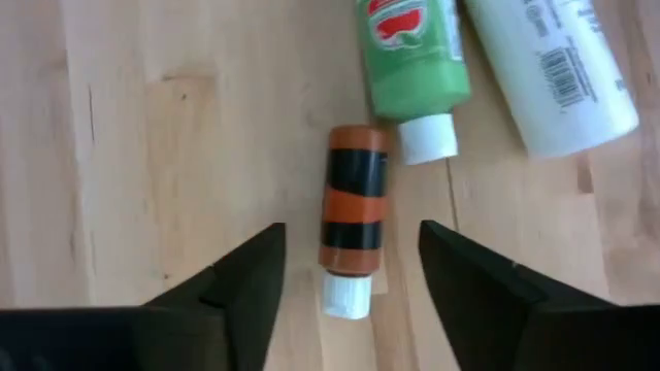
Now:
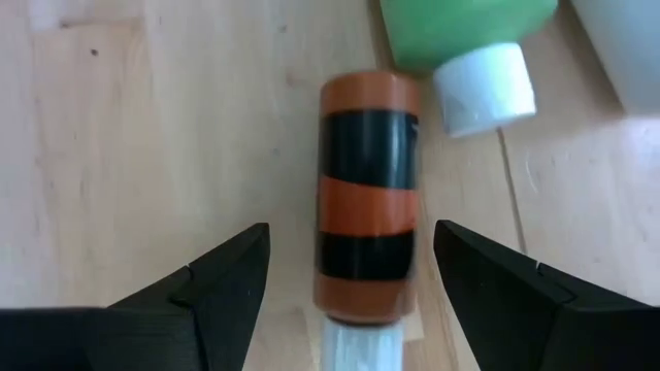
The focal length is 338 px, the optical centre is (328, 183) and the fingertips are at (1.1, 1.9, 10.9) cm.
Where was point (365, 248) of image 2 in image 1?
[351, 230]
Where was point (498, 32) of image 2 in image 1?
[437, 107]
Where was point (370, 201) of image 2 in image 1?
[356, 203]
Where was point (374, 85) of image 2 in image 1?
[360, 136]
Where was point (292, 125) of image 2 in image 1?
[309, 150]
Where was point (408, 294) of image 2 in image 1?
[376, 258]
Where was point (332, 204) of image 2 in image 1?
[332, 204]
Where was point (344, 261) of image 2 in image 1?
[338, 237]
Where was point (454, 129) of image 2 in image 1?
[409, 161]
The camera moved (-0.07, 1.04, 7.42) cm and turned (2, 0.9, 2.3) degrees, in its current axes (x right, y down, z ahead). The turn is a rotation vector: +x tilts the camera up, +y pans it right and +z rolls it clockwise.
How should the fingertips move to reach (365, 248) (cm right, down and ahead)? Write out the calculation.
Same point in image 1: (351, 230)
Lens distortion: small
Corrected for the turn = (351, 230) rotated by (-2, -0.9, -2.3) degrees = (348, 241)
Shift in x = 348 − 365 = -17 px
Pixels from centre = 348 − 328 = 20 px
Depth = (focal length × move right − pixels from centre × move ahead) / shift = (338 × (-0.07) − 20 × 7.42) / (-17) = (-23.66 − 148.4) / (-17) = -172.06 / (-17) = 10.1 cm
Right of the camera = (x − centre x) × depth / focal length = (365 − 328) × 10.1 / 338 = 1.1 cm
Down from the camera = (y − centre y) × depth / focal length = (248 − 183) × 10.1 / 338 = 1.9 cm
From the fingertips = (right, down, depth) − fingertips = (1.1, 1.9, 10.1) − (1.1, 1.9, 10.9) = (0.0, 0.0, -0.8) cm
Would the fingertips close on that exact spot? yes
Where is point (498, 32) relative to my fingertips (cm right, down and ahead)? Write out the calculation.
Same point in image 1: (437, 107)
Lens distortion: small
Corrected for the turn = (437, 107) rotated by (-2, -0.9, -2.3) degrees = (428, 115)
Shift in y = 115 − 32 = 83 px
Pixels from centre = 115 − 183 = -68 px
Depth = (focal length × move down − pixels from centre × move ahead) / shift = (338 × 1.04 − (-68) × 7.42) / 83 = (351.52 − (-504.56)) / 83 = 856.08 / 83 = 10.3 cm
Right of the camera ≈ 5.3 cm
Down from the camera ≈ -4.7 cm
From the fingertips = (right, down, depth) − fingertips = (5.3, -4.7, 10.3) − (1.1, 1.9, 10.9) = (4.2, -6.6, -0.6) cm
Would the fingertips close on that exact spot? no
